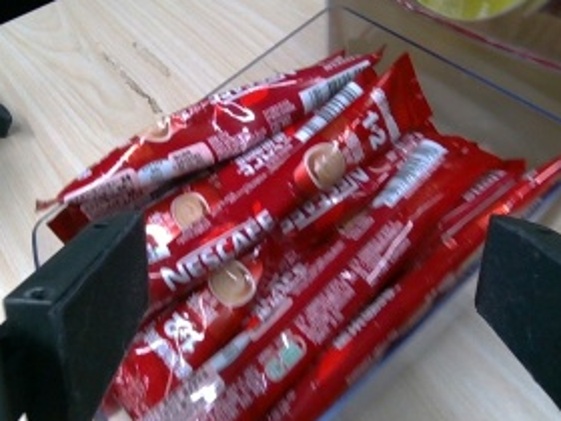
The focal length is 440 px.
Please tell me the depth of the spot at pixel (211, 45) as seen from the camera. Report lengths in inches. A rough figure will do.
13 inches

What's the z-distance of the spot at pixel (219, 305) from the camera, in inches? A rough figure will do.
6 inches

which one closer to camera, the spot at pixel (277, 51) or the spot at pixel (215, 181)?
the spot at pixel (215, 181)

Looking at this photo, what's the depth of the spot at pixel (437, 127), in inches? A rough figure will do.
7 inches

Estimate how far from the lens the spot at pixel (53, 223) is. Report lengths in inches. A rough figure will do.
6 inches

Quick check: how far is the spot at pixel (473, 353) from the spot at pixel (219, 305), in inches? A rough figure will do.
4 inches

